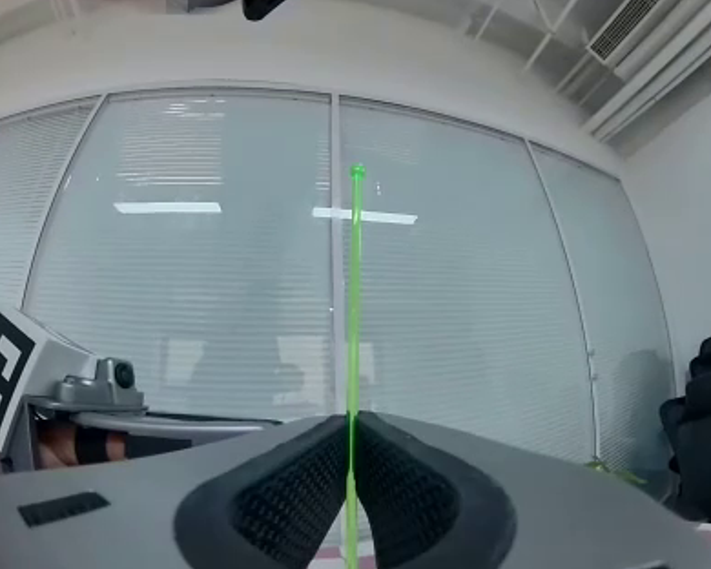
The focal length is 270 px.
In terms of distance from the camera, does the spot at column 418, row 201 exceed the spot at column 199, row 294? Return a boolean.
Answer: True
In terms of distance from the camera, does the spot at column 154, row 86 exceed the spot at column 199, row 383? Return a boolean.
Answer: True
In terms of distance from the camera, does the spot at column 257, row 31 exceed the spot at column 485, row 343? Return a boolean.
Answer: True
Give me the range from the camera to the spot at column 358, row 61. In centimetres, please. No need to be exact. Leave out the unit.
Answer: 119
Could you tell me how far apart the spot at column 485, row 343 and the spot at column 199, row 383 really are (centimetres)? No need to be exact. Leave out the unit.
Answer: 91
Could you work out the distance between the spot at column 257, row 31 and the spot at column 199, row 294 (centimetres)? No need to be exact. Leave out the unit.
Answer: 147
